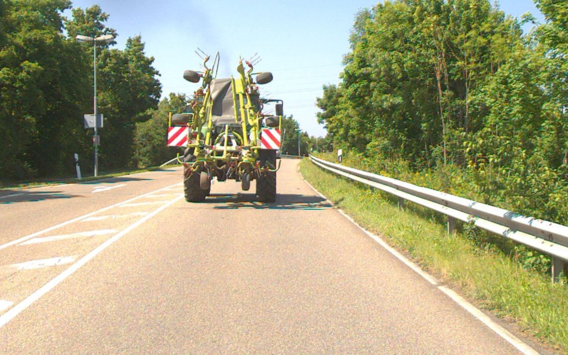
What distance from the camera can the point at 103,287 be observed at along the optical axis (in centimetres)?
837

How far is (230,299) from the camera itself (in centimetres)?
761

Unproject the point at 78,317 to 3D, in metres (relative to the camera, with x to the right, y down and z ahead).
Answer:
(-1.76, 1.14, 6.91)

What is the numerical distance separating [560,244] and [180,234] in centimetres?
680

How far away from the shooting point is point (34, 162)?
43769mm

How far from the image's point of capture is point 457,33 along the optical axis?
35.0 metres

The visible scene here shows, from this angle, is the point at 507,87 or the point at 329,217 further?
the point at 507,87

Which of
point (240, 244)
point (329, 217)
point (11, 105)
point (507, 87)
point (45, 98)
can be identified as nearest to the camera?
point (240, 244)

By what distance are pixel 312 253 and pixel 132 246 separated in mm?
2632

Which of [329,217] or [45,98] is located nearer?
[329,217]

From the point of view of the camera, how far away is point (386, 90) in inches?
1800

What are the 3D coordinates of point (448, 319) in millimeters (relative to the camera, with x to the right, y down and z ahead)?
(1410, 1166, 7045)

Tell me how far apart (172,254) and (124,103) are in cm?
4994

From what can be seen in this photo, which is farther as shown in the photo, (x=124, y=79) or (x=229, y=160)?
(x=124, y=79)

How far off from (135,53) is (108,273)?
51.9 meters

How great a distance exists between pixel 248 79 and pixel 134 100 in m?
43.5

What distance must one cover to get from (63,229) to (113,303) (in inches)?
258

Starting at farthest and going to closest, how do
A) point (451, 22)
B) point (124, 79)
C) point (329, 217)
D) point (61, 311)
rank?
point (124, 79), point (451, 22), point (329, 217), point (61, 311)

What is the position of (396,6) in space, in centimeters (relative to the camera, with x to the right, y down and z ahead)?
(605, -878, 4308)

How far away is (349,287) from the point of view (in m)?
8.40

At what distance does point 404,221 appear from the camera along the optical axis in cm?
1323

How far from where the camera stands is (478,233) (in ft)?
34.1

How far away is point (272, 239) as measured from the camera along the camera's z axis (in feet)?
40.6
